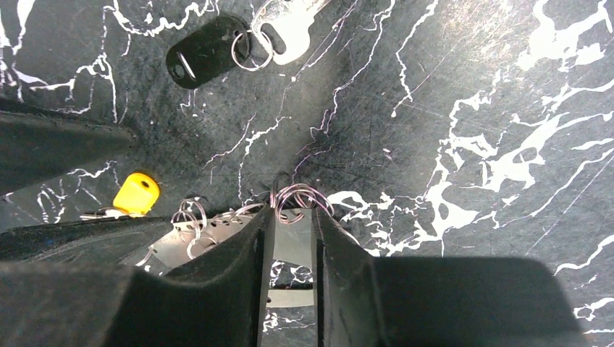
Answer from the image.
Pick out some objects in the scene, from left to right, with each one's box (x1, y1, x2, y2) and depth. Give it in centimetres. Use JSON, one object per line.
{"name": "black key tag", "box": [166, 14, 250, 89], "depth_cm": 14.5}
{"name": "silver metal plate", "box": [266, 289, 314, 307], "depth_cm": 21.9}
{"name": "silver metal plate", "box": [273, 209, 312, 268], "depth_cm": 19.2}

